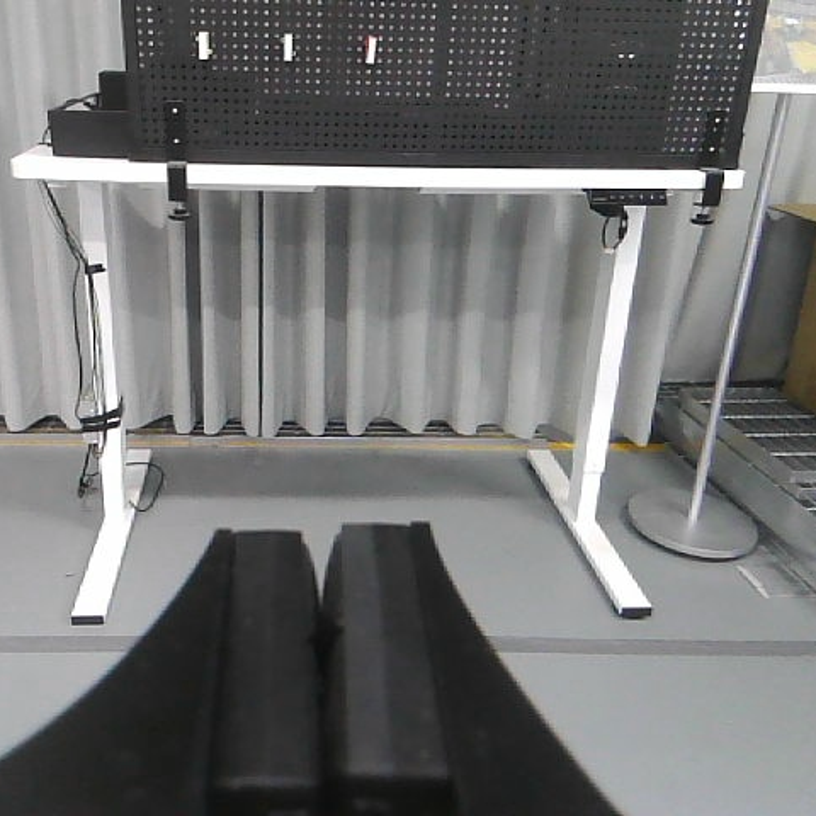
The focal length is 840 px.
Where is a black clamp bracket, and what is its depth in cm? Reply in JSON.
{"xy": [174, 109], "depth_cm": 130.1}
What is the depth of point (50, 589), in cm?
165.2
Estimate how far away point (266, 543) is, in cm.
11.3
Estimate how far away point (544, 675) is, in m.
1.47
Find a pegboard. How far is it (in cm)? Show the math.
Location: (476, 84)
Edge pixels: (130, 84), (748, 84)
Apparent size = 748 - 130 = 618 px
Actual size ≈ 97.5 cm
Distance = focal length * actual size / apparent size = 840 * 97.5 / 618 = 132.5 cm
